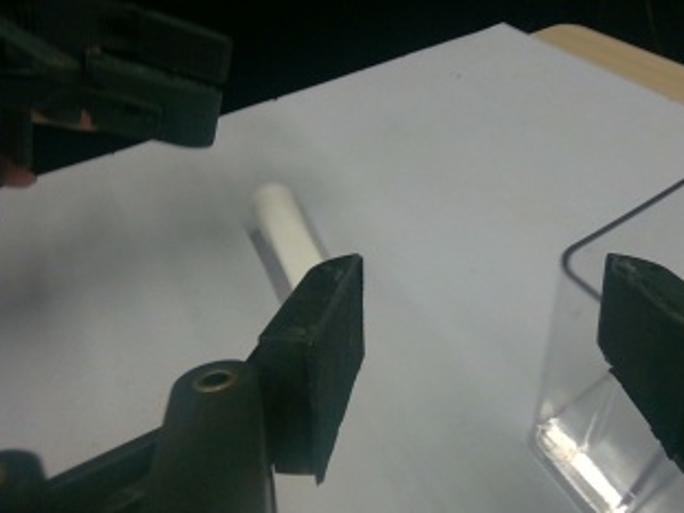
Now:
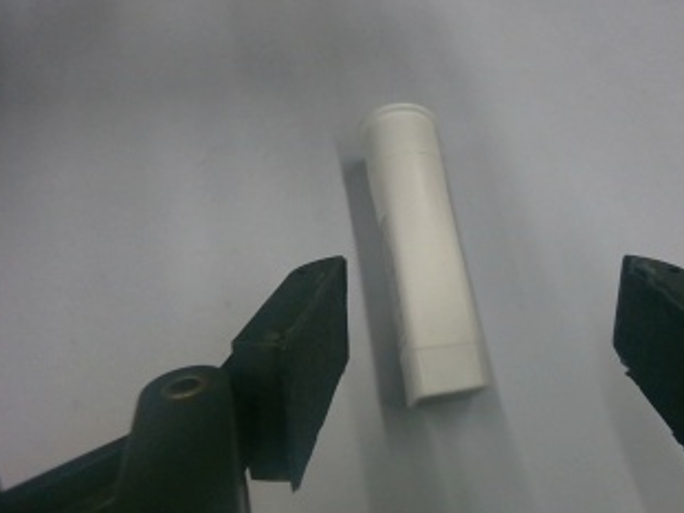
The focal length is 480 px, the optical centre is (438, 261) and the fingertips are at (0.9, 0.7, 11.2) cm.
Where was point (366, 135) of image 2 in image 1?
[253, 206]
